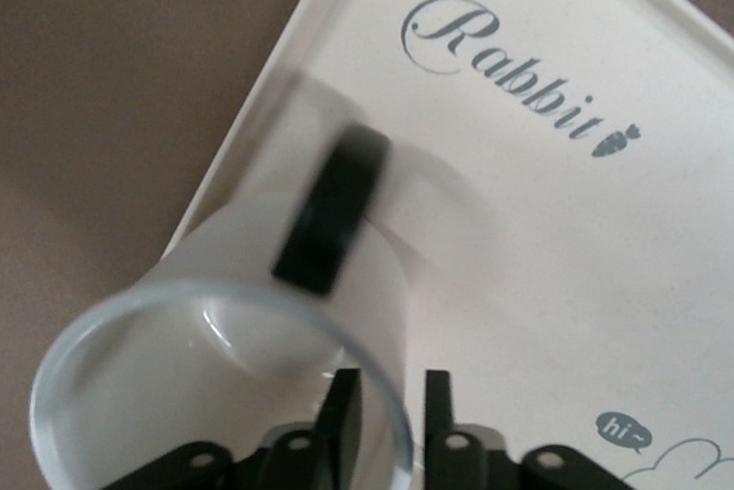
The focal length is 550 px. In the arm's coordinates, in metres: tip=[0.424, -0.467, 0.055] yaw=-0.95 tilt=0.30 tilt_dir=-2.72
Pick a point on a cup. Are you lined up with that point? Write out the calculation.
Cup: at (220, 350)
Going straight down, the gripper lands at: (390, 421)
Offset right in the picture ≈ -0.074 m
Offset up in the picture ≈ -0.010 m (as if seen from straight overhead; perspective puts the point's pixel above the landing spot)
Picture right, in the arm's axes = (cos(yaw), sin(yaw)) = (cos(-0.95), sin(-0.95)) = (0.582, -0.813)
Picture up, in the arm's axes = (-sin(yaw), cos(yaw)) = (0.813, 0.582)
Move = offset right × picture right + offset up × picture up = -0.074 × (0.582, -0.813) + (-0.010) × (0.813, 0.582) = (-0.051, 0.054) m
Target = tip + move = (0.424, -0.467) + (-0.051, 0.054) = (0.373, -0.413) m
Distance to move = √((-0.051)² + 0.054²) = 0.074 m
Lined up (within 0.02 m)? 0.074 ≥ 0.02, so no
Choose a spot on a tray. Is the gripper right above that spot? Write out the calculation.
Tray: at (626, 222)
Going straight down, the gripper lands at: (390, 421)
Offset right in the picture ≈ 0.081 m
Offset up in the picture ≈ 0.041 m
Picture right, in the arm's axes = (cos(yaw), sin(yaw)) = (cos(-0.95), sin(-0.95)) = (0.582, -0.813)
Picture up, in the arm's axes = (-sin(yaw), cos(yaw)) = (0.813, 0.582)
Move = offset right × picture right + offset up × picture up = 0.081 × (0.582, -0.813) + 0.041 × (0.813, 0.582) = (0.080, -0.042) m
Target = tip + move = (0.424, -0.467) + (0.080, -0.042) = (0.504, -0.509) m
Distance to move = √(0.080² + (-0.042)²) = 0.090 m
Lined up (within 0.02 m)? 0.090 ≥ 0.02, so no
